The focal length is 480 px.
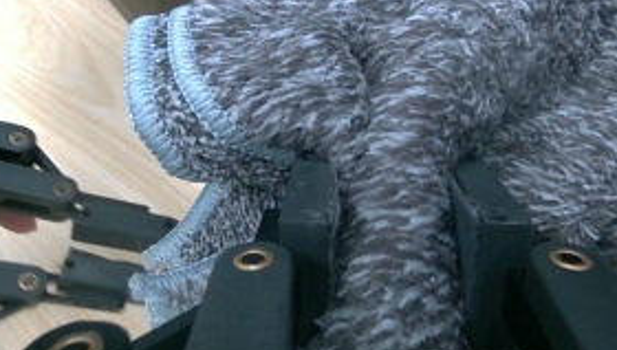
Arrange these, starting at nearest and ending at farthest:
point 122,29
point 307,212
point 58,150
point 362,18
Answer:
point 307,212, point 362,18, point 58,150, point 122,29

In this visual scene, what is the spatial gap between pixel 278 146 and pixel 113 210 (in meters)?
0.106

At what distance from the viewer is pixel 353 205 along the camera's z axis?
8.5cm

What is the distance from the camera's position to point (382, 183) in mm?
84

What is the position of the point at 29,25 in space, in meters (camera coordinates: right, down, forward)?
(-0.205, -0.111, 0.363)

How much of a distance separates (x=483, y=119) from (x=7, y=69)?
35.9cm

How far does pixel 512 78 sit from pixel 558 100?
19 millimetres

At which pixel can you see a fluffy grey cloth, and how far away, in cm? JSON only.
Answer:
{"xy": [448, 62], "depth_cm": 8.8}

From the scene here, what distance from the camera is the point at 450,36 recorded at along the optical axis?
91 millimetres

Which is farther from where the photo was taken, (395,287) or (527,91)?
(527,91)

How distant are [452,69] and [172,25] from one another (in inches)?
2.16

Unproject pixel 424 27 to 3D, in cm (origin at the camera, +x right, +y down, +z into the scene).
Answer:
(2.3, -2.9, 9.3)

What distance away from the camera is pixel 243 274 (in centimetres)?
6.8

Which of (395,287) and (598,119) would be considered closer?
(395,287)

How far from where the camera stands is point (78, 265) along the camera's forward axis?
0.157 metres

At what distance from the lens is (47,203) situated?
16.6cm

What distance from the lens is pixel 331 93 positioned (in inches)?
3.51

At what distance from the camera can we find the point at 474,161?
9.0 centimetres
